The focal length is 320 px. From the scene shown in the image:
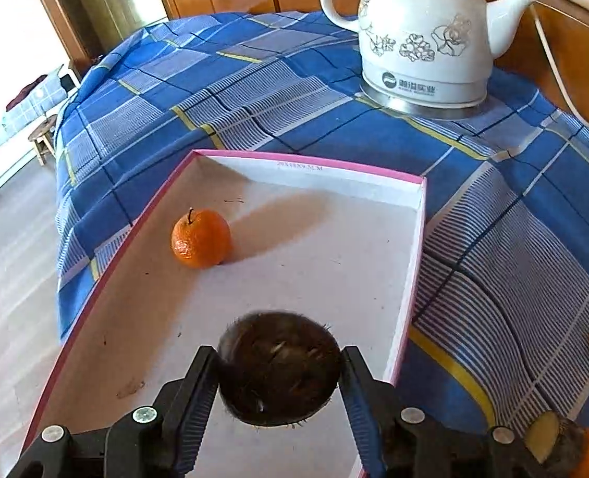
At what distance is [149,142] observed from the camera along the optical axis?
1.078ft

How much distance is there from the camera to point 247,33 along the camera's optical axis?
56.1 cm

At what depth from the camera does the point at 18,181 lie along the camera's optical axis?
1.535 m

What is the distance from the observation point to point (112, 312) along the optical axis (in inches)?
7.80

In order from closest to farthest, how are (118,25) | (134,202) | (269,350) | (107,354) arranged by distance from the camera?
(269,350), (107,354), (134,202), (118,25)

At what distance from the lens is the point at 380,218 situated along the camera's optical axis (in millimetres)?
218

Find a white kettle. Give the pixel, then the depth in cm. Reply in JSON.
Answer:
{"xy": [425, 35], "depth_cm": 23.1}

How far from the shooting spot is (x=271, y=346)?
99 mm

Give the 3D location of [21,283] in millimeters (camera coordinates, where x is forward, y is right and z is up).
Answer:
(979, -1151, -158)

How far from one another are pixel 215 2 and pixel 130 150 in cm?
85.9

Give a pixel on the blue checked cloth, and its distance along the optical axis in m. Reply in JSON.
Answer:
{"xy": [232, 77], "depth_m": 0.372}

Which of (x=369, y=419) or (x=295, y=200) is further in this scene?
(x=295, y=200)

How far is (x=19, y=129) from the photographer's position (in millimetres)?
1397

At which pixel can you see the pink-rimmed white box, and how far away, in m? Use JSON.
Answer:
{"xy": [415, 238], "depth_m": 0.183}

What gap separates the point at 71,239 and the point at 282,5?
0.716m

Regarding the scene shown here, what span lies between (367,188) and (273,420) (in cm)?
17.1

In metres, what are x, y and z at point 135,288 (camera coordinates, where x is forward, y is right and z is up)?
(0.214, -0.117, -0.035)

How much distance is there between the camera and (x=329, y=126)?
300 mm

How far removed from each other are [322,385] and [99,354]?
0.173 meters

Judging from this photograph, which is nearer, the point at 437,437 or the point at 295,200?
the point at 437,437
